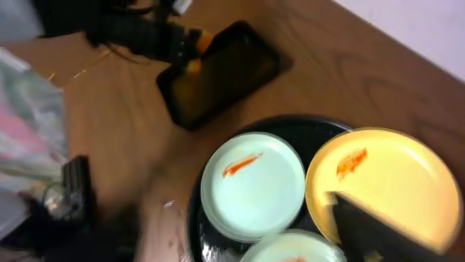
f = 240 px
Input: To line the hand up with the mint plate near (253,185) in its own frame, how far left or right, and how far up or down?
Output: It's 4.0 centimeters right and 19.3 centimeters down.
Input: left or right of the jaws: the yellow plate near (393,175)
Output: Right, as far as I can tell.
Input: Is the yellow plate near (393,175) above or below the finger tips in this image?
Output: In the image, the yellow plate near (393,175) is above the finger tips.
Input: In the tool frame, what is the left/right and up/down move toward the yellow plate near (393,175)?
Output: Shift 22.9 centimeters right and 12.3 centimeters down.
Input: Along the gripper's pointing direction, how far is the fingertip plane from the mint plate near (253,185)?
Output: Around 27.1 centimeters forward.
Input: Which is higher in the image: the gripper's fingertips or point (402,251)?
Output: The gripper's fingertips are higher in the image.
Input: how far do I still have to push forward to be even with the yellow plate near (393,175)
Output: About 20.4 centimeters along the axis.
